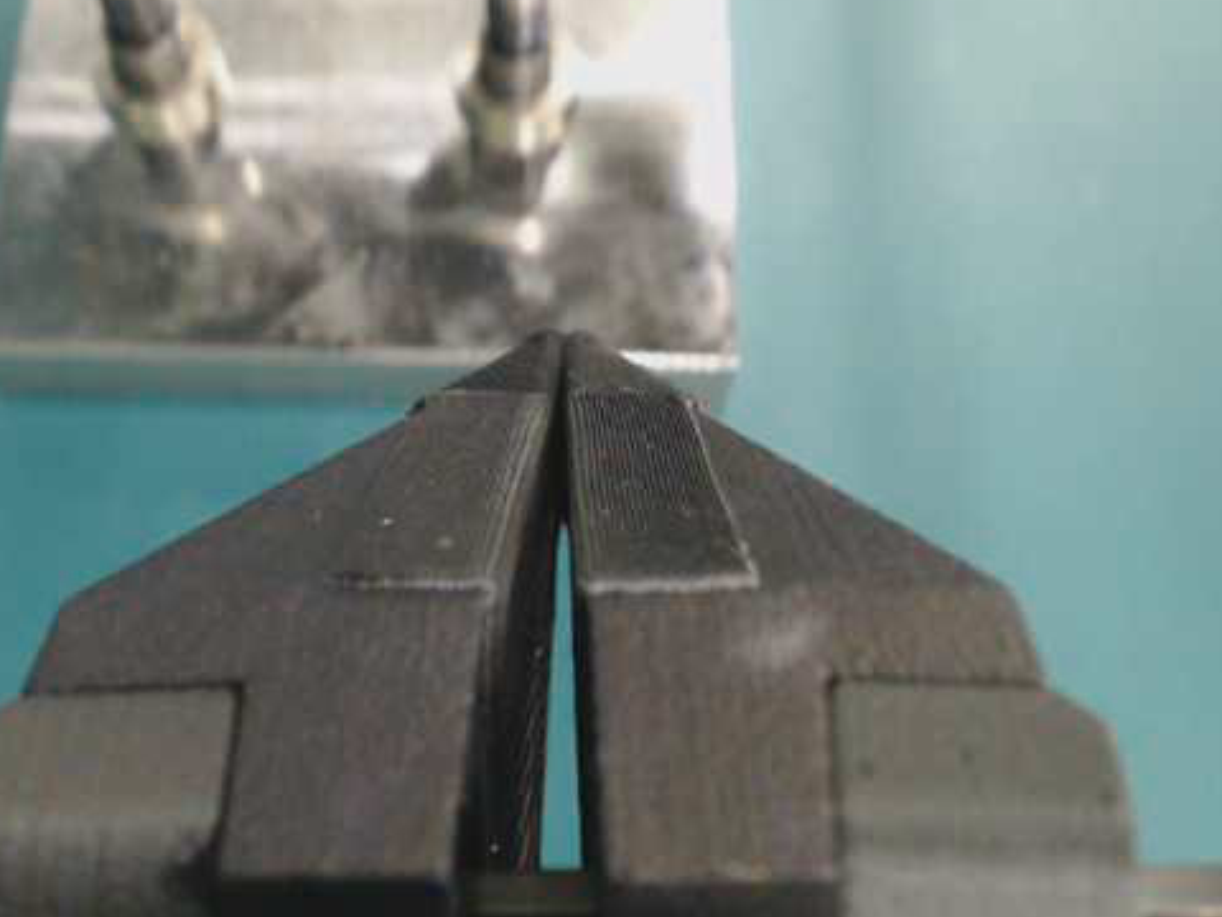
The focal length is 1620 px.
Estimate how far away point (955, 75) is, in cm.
37.4
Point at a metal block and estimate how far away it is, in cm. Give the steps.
Pixel: (370, 225)
Edge pixels: (3, 157), (733, 176)
Apparent span = sqrt((733 - 3)^2 + (176 - 157)^2) = 730 px
Actual span ≈ 14.9 cm
Depth = focal length * actual span / apparent span = 1620 * 14.9 / 730 = 33.1 cm
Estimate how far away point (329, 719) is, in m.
0.08
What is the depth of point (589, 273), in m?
0.32
